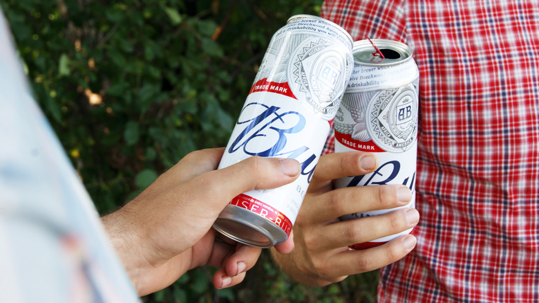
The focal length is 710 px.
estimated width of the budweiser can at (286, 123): 6.0 centimetres.
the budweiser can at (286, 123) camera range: 48.6 centimetres.
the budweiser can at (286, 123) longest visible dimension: 16.3 centimetres.
